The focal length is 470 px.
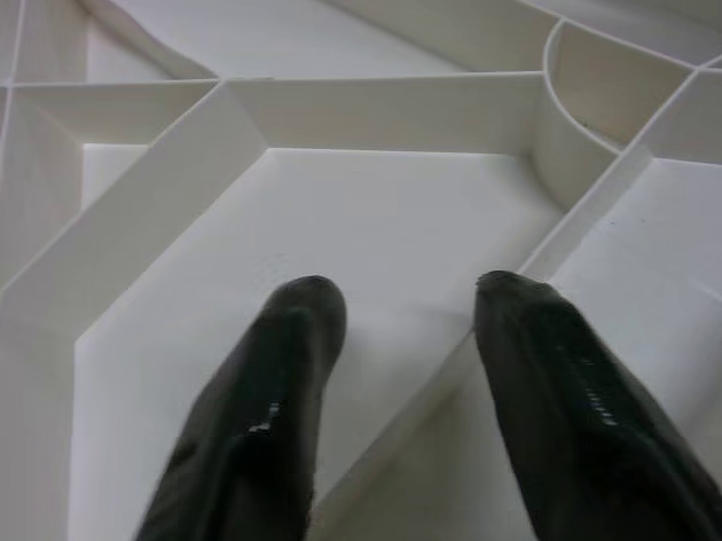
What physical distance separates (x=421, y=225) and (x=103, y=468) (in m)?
0.116

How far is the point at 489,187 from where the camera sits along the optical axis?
0.484ft

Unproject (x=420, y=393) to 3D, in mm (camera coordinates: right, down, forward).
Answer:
(13, 27, 102)

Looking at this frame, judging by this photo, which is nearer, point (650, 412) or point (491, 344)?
point (650, 412)

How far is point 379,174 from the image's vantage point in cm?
16.2

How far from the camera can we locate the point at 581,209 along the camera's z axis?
0.119 m

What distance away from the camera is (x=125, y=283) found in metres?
0.163

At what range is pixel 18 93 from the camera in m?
0.184

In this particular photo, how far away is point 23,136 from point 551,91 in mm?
187

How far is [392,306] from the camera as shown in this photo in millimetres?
127

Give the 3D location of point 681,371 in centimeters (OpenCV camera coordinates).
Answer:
(7.3, 2.3, 10.6)

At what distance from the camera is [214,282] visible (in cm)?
15.5

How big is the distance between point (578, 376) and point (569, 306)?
0.055 ft

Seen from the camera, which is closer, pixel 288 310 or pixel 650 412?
pixel 650 412

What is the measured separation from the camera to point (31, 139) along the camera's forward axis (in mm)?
180

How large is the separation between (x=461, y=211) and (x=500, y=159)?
0.024 meters

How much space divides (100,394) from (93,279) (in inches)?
1.51

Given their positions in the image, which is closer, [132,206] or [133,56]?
[132,206]

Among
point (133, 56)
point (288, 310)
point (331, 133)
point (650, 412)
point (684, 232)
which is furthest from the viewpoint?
point (133, 56)

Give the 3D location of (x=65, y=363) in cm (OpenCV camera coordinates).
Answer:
(-9.4, 3.0, 14.9)

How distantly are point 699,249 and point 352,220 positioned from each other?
97mm

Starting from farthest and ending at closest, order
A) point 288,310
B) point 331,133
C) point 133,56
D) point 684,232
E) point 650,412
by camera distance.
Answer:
point 133,56 > point 331,133 > point 684,232 > point 288,310 > point 650,412

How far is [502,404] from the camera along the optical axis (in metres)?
0.079
